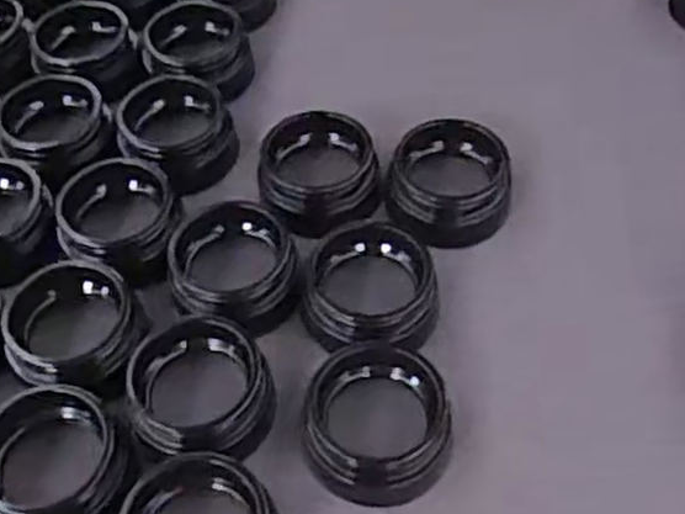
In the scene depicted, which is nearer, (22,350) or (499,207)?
(22,350)

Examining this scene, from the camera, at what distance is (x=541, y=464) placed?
1.319ft

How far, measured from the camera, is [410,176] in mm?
481

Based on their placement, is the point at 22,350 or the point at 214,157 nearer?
the point at 22,350

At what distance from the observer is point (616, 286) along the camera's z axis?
1.516 ft

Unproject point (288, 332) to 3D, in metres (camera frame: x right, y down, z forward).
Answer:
(-0.027, 0.038, 0.450)

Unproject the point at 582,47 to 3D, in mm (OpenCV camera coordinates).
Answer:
(150, -131, 566)

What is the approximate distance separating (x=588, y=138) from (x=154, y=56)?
26.4 cm

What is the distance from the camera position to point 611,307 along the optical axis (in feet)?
1.491

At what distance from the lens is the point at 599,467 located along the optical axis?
0.399 m

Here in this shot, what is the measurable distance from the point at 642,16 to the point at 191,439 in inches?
15.83

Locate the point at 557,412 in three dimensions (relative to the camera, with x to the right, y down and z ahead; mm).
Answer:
(100, 72, 419)

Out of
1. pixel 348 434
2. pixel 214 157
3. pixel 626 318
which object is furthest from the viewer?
pixel 214 157

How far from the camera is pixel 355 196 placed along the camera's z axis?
1.612 feet

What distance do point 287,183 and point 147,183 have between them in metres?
0.076

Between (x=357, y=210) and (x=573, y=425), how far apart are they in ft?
0.527

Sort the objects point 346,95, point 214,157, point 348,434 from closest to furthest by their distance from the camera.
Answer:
point 348,434, point 214,157, point 346,95

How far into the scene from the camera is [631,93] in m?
0.548

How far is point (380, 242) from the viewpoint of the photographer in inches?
17.29

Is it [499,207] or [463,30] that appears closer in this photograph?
[499,207]

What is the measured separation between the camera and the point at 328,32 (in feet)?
1.934

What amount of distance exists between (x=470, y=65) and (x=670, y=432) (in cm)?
26.0

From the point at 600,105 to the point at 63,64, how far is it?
1.066ft
